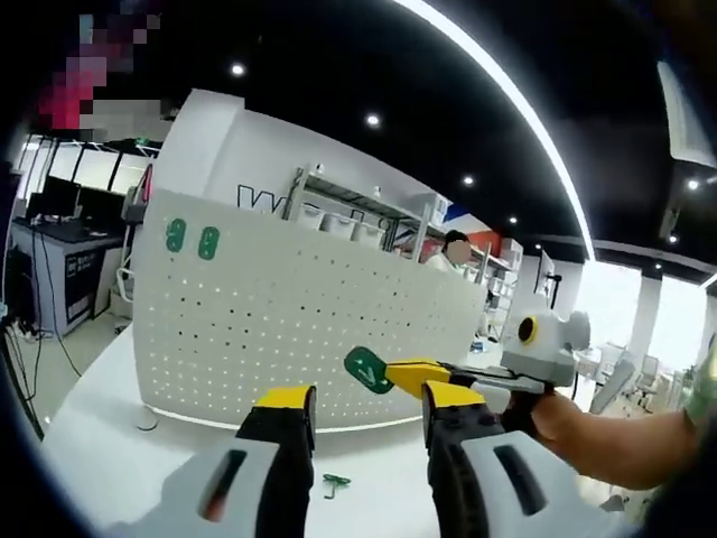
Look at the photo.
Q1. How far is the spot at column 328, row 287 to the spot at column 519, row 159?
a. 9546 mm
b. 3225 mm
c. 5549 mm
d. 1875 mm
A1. b. 3225 mm

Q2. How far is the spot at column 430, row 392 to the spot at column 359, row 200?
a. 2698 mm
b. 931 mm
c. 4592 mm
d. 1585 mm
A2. a. 2698 mm

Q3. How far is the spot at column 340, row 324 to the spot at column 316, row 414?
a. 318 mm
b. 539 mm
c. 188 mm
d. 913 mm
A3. c. 188 mm

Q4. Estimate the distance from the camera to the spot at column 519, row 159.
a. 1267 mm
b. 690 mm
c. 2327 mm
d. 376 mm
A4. c. 2327 mm

